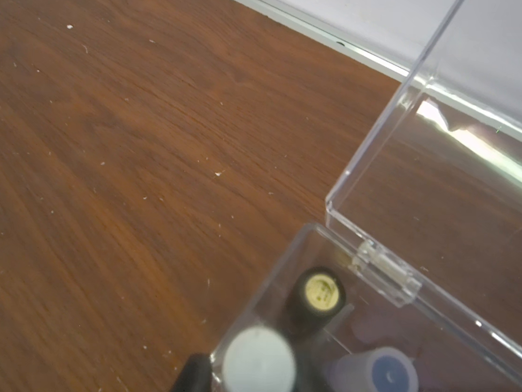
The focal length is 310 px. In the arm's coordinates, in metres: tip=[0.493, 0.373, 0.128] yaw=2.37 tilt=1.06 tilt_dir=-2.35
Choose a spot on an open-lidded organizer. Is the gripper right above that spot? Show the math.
Open-lidded organizer: at (494, 238)
Where the gripper would land: (237, 369)
Gap right in the image ~ 0.184 m
Gap up in the image ~ 0.090 m
Image right, in the arm's axes = (cos(yaw), sin(yaw)) = (cos(2.37), sin(2.37)) = (-0.717, 0.697)
Image up, in the arm's axes = (-sin(yaw), cos(yaw)) = (-0.697, -0.717)
Move = gap right * image right + gap up * image up = 0.184 * (-0.717, 0.697) + 0.090 * (-0.697, -0.717) = (-0.195, 0.064) m
Target = tip + move = (0.493, 0.373) + (-0.195, 0.064) = (0.298, 0.437) m
Distance to move = sqrt((-0.195)**2 + 0.064**2) = 0.205 m
Lined up (within 0.02 m)? 0.205 >= 0.02, so no
